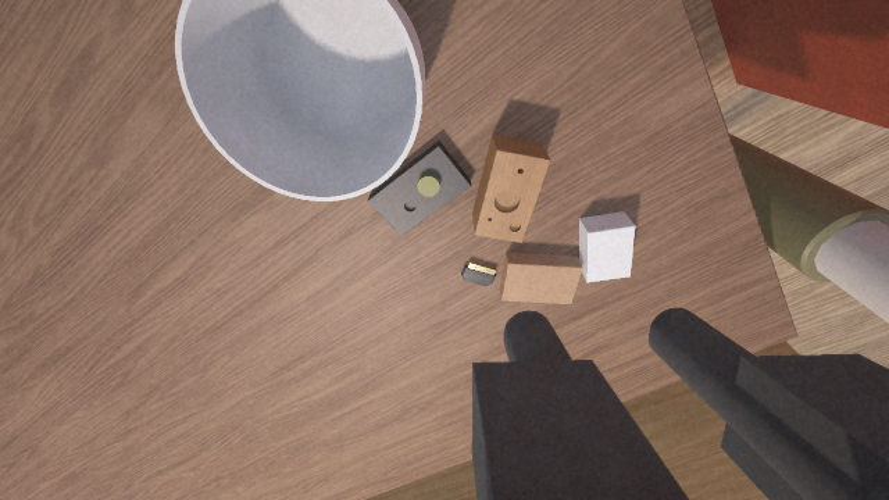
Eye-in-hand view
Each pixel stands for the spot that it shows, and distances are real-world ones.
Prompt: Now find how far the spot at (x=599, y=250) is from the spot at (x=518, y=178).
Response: Around 5 inches.

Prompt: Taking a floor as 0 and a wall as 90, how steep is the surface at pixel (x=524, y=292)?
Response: Around 0°.

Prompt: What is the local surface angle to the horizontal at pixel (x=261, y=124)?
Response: Around 86°.

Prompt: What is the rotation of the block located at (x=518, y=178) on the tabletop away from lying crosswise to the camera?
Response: Around 80°.

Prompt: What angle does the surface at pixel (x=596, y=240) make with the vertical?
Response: Around 89°.

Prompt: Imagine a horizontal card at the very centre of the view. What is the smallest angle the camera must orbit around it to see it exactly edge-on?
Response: Around 57°.

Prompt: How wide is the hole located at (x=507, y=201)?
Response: Around 1 inch.

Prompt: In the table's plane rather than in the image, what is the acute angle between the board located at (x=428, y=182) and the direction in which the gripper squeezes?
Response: Around 38°.

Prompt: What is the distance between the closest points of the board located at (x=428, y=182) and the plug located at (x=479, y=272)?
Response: Around 3 inches.

